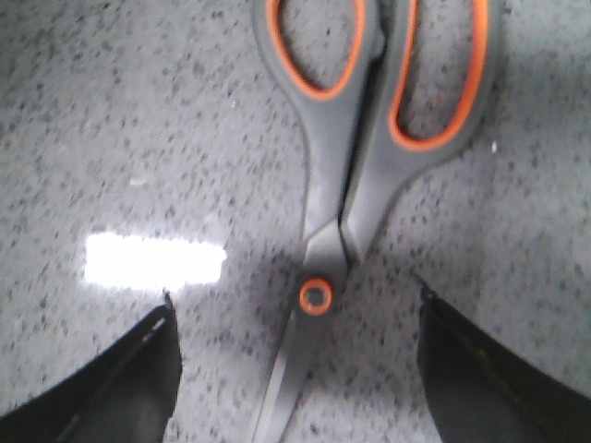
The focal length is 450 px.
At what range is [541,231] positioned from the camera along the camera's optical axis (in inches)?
5.94

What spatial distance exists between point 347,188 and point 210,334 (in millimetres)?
69

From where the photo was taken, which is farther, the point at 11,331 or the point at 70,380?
the point at 11,331

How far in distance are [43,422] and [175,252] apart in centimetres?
9.1

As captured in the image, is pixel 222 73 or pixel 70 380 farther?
pixel 222 73

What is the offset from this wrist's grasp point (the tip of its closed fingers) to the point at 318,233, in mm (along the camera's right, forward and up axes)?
(6, 32, 25)

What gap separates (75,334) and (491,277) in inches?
5.68

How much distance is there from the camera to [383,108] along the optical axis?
14.3cm

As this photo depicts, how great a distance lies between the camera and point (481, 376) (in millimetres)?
83

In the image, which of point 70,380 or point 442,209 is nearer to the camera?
point 70,380

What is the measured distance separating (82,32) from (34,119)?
0.112 ft

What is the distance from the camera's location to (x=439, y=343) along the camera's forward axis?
103 mm

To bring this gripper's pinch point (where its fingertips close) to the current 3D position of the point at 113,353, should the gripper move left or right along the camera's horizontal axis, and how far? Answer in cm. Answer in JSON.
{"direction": "left", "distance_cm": 3.7}

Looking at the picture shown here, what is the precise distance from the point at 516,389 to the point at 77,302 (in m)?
0.14

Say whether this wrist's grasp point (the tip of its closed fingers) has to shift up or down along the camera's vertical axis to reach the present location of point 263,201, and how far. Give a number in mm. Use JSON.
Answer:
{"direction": "up", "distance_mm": 35}

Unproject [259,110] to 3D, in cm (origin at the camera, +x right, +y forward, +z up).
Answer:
(-1.4, 15.4, 3.5)

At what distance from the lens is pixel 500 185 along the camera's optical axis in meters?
0.15

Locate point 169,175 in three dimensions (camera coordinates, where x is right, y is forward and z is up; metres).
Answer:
(-0.045, 0.156, 0.012)

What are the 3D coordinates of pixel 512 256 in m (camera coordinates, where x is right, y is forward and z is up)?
(0.071, 0.152, -0.015)

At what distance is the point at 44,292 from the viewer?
0.523 ft

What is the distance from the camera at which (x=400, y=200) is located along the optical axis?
0.503 feet

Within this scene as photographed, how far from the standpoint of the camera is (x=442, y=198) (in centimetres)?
15.2

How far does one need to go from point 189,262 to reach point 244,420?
0.190 feet

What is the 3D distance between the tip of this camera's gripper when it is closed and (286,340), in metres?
0.04

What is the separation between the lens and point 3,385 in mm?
161
